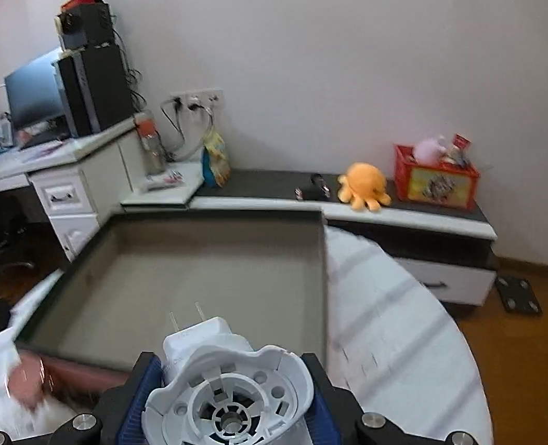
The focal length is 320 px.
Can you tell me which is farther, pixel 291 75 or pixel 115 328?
pixel 291 75

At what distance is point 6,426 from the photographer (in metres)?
0.175

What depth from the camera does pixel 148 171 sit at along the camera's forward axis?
1.403m

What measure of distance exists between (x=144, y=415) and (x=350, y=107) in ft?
4.415

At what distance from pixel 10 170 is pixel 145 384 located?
145.7cm

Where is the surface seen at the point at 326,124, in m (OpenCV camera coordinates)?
(0.228, -0.420, 1.309)

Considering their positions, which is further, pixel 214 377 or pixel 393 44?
pixel 393 44

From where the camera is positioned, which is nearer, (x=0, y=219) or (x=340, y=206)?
(x=340, y=206)

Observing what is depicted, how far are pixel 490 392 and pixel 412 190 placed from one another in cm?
80.8

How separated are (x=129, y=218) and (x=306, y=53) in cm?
108.4

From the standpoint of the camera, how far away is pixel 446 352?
10.12 inches

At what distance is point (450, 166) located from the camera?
43.96 inches

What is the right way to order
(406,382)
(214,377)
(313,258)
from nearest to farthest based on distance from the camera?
1. (214,377)
2. (406,382)
3. (313,258)

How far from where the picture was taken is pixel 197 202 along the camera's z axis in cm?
121.7

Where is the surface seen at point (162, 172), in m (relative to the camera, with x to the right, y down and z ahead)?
(-0.504, -0.245, 1.410)

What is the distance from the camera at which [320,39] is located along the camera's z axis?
1.131 m

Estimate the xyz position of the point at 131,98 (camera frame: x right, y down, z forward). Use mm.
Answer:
(-619, -594, 1290)

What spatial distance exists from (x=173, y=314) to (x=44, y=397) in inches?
6.18

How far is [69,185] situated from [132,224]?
843 mm

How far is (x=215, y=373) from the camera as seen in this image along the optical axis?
90 millimetres

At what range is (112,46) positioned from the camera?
1.113 metres

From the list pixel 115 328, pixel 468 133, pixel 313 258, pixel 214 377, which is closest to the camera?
pixel 214 377

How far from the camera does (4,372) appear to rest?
229 mm
